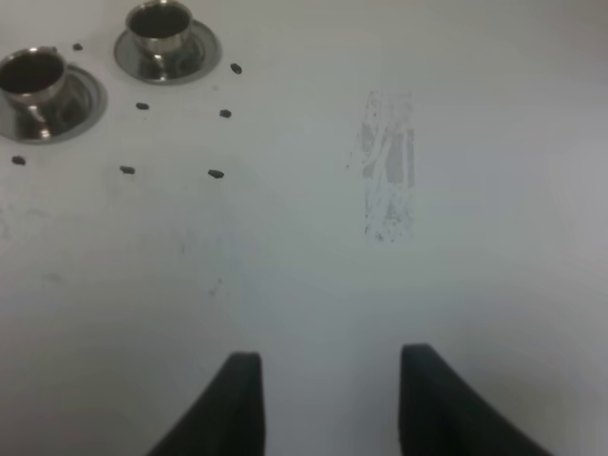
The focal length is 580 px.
(1) The spot at (21, 95) vs the spot at (120, 43), which is nearer the lens?
Solution: spot at (21, 95)
(2) I'm wondering how far the spot at (50, 52) is from the spot at (377, 193). Answer in millimeters. Just the number.
Solution: 297
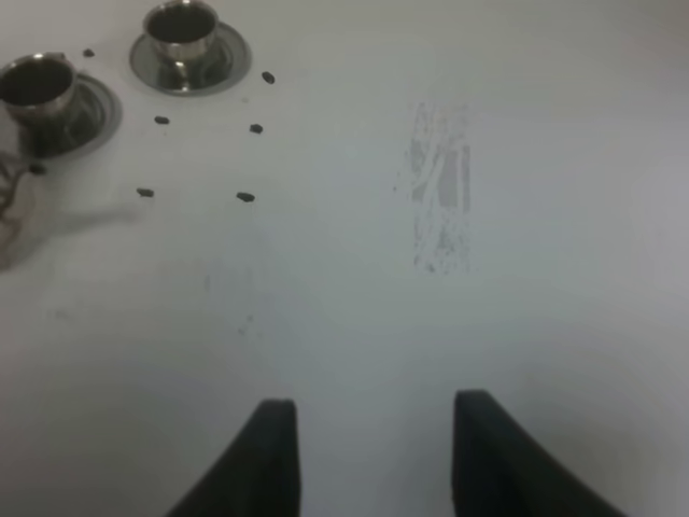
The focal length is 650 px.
(3) The spot at (51, 372) vs the spot at (449, 226), which is nearer the lens?
Solution: spot at (51, 372)
(4) I'm wondering how far the spot at (51, 372) is from the spot at (449, 226). Answer in millimeters. Just the number.
Solution: 266
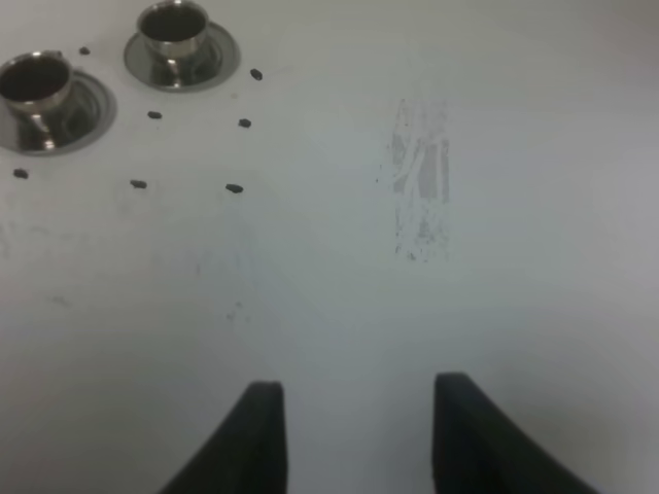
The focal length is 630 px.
(5) The spot at (53, 271) vs the spot at (512, 163), which is nearer the lens?
Solution: spot at (53, 271)
(6) I'm wondering how far the spot at (53, 271) is from the spot at (489, 34). Answer in millimeters. Just the number.
Solution: 422
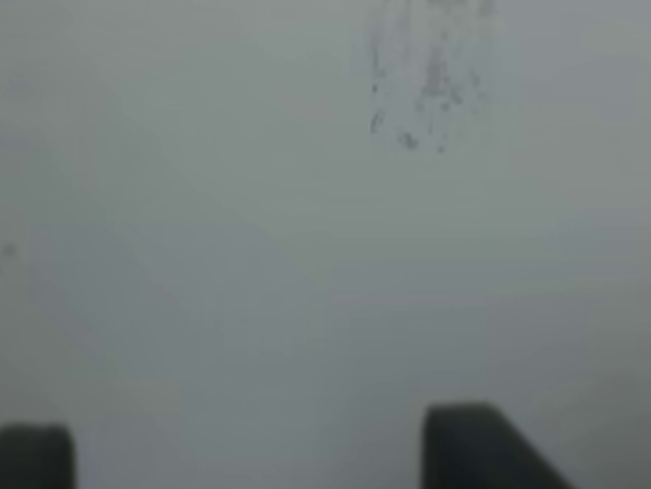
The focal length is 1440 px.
(7) I'm wondering how far the spot at (148, 312) is from the spot at (136, 385). Answer in millimeters. Just the number.
Solution: 22
